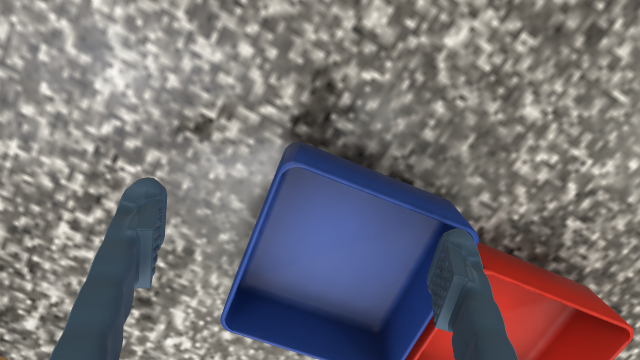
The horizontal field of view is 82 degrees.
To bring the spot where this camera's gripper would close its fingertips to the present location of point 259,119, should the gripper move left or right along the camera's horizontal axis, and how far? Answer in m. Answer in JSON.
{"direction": "left", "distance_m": 0.030}

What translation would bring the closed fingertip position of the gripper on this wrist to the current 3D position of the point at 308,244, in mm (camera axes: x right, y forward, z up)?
(-1, 80, -19)

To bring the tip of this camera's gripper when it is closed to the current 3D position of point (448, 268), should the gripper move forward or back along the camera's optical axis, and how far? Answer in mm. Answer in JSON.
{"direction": "back", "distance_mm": 24}

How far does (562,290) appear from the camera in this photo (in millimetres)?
235

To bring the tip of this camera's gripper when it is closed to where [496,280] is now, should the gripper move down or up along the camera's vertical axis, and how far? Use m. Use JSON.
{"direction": "down", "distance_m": 0.047}

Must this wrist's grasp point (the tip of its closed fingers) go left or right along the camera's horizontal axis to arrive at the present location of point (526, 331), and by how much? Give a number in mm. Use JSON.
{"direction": "right", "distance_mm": 166}

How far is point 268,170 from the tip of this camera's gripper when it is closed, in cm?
7.6

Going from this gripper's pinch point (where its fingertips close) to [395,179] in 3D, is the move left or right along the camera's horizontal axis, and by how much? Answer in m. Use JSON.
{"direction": "right", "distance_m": 0.055}

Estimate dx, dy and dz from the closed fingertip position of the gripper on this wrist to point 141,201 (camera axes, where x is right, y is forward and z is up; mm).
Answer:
(-63, -29, 17)

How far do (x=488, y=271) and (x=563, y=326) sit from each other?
120mm

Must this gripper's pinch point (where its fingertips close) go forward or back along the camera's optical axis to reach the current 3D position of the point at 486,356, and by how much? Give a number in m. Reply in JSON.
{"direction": "back", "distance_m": 0.070}

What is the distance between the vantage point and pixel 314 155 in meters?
0.21

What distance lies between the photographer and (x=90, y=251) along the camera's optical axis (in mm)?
259

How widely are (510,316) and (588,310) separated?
0.06 meters

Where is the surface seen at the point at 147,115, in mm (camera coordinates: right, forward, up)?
(-106, 226, 39)

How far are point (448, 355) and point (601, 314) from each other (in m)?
0.11

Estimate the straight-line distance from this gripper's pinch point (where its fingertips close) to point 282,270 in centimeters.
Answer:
9.7

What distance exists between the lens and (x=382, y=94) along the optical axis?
22.2cm

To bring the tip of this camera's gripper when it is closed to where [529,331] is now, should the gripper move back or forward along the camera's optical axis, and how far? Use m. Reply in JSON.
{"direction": "forward", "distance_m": 0.108}

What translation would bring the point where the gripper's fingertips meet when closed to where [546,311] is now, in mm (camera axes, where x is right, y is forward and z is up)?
(177, 101, -73)
